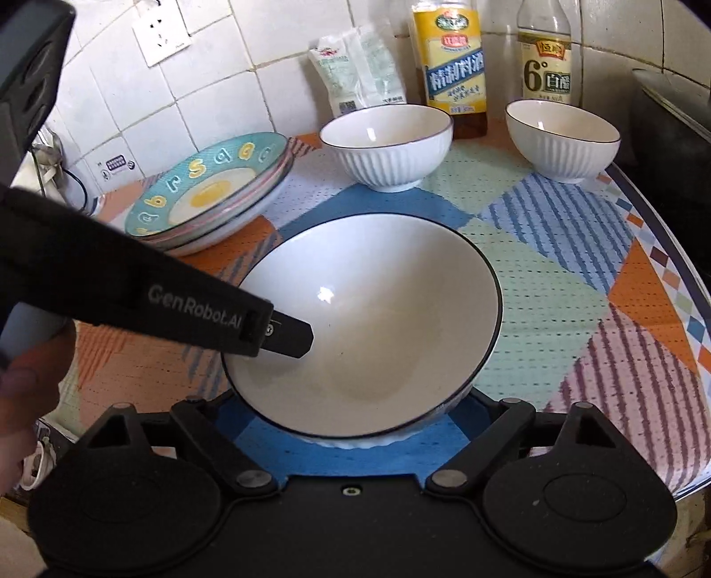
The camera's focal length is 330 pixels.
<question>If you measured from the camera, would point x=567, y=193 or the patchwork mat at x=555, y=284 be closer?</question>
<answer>The patchwork mat at x=555, y=284</answer>
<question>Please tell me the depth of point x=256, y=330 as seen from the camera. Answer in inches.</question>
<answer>~4.3 inches</answer>
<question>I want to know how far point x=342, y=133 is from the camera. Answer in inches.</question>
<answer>~11.4 inches</answer>
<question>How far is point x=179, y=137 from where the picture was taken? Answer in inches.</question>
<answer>~17.8 inches</answer>
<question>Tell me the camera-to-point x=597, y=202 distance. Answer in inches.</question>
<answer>~9.0 inches</answer>
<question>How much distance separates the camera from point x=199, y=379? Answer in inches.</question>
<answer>~7.9 inches</answer>
